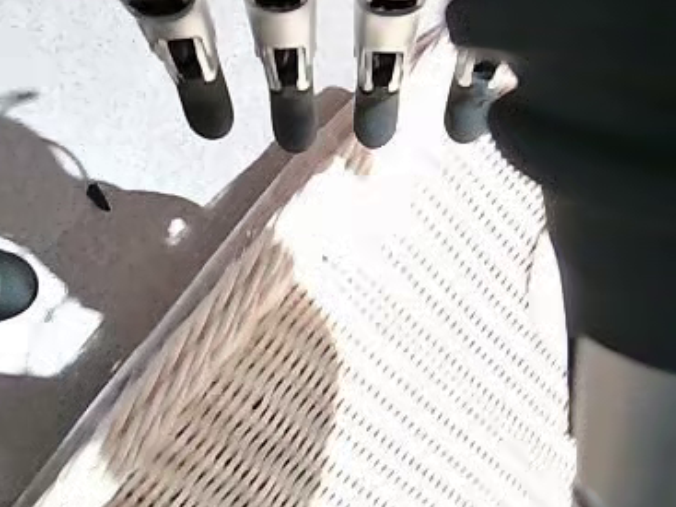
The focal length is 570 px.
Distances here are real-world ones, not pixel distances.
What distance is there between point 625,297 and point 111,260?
19.77 inches

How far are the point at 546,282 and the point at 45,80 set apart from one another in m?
0.432

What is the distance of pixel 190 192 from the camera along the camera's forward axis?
0.546 meters

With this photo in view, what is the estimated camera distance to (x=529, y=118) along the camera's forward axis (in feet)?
0.216

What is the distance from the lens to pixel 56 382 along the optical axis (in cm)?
48.1

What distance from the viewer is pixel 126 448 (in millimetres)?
176

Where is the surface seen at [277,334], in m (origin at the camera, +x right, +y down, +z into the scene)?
(-0.026, 0.035, 0.247)

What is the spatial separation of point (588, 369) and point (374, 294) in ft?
0.647

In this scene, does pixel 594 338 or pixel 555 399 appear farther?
pixel 555 399

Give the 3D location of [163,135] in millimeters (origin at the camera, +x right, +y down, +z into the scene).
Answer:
(-162, -109, 536)

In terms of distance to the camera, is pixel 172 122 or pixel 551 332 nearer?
pixel 551 332

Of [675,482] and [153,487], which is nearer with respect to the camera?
[675,482]

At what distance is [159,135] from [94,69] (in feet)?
0.248

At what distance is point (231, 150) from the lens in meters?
0.567

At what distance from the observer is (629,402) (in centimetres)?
6.8

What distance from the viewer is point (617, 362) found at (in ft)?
0.221

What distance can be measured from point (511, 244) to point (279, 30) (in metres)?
0.198

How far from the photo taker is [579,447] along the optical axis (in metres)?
0.080

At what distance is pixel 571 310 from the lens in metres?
0.072

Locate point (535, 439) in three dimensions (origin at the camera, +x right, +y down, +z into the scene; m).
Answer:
(0.107, 0.101, 0.314)

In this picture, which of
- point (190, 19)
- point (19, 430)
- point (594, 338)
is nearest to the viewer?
point (594, 338)

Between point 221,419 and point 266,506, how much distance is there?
0.048 m

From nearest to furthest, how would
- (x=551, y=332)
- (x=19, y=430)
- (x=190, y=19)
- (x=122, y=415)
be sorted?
(x=190, y=19) → (x=122, y=415) → (x=551, y=332) → (x=19, y=430)
